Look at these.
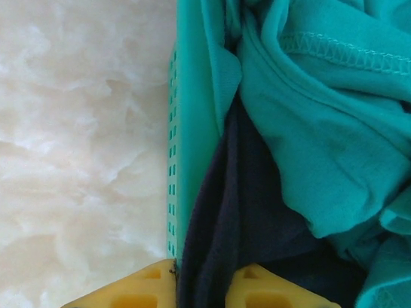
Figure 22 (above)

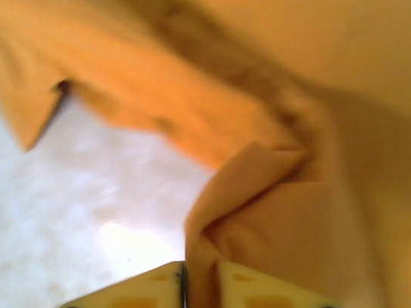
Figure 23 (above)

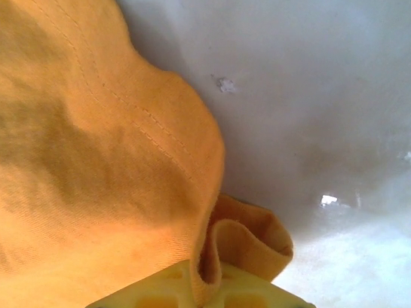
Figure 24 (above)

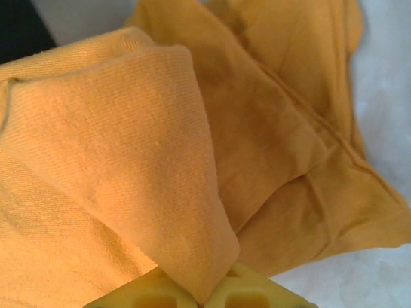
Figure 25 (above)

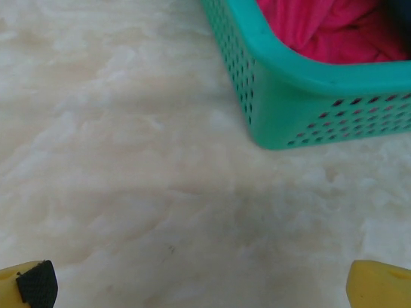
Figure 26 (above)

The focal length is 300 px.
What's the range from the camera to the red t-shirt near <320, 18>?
approx. 18 centimetres
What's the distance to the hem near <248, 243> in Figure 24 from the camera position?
approx. 9 centimetres
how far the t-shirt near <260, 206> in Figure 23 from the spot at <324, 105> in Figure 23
approx. 8 centimetres
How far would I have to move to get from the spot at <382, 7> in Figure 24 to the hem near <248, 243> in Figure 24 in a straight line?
approx. 7 centimetres
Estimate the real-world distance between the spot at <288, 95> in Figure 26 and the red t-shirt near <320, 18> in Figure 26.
approx. 7 centimetres
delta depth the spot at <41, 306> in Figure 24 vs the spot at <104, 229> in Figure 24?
approx. 4 centimetres
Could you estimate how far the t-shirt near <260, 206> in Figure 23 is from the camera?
approx. 15 centimetres
